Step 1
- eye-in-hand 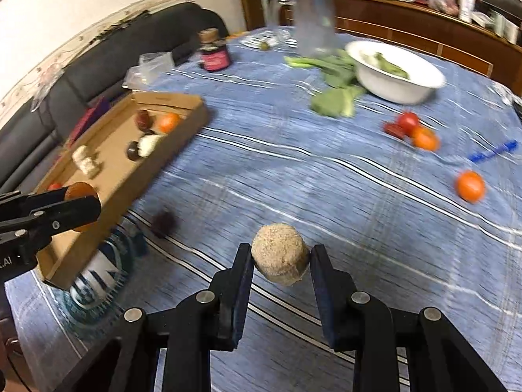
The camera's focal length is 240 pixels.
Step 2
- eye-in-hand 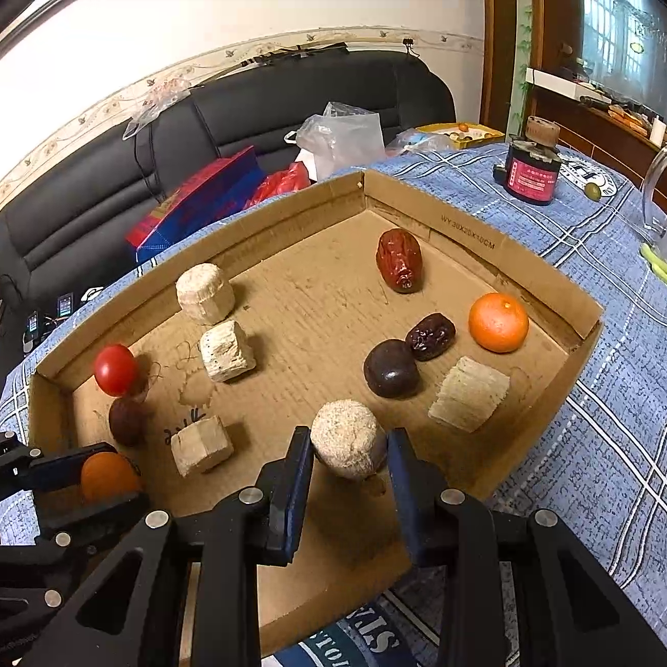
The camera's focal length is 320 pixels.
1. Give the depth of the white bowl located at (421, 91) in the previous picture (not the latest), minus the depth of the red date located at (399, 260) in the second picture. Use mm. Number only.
89
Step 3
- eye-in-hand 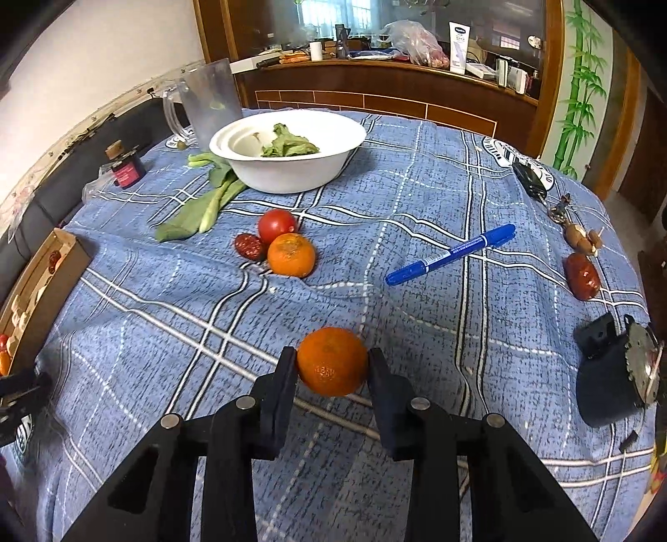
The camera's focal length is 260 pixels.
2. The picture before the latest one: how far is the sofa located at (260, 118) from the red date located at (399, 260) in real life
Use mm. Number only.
904
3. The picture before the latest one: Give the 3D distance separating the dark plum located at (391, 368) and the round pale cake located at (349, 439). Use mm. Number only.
42
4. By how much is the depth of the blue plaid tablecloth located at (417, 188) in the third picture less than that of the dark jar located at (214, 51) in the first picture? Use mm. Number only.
185
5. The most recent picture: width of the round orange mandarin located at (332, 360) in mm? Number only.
31
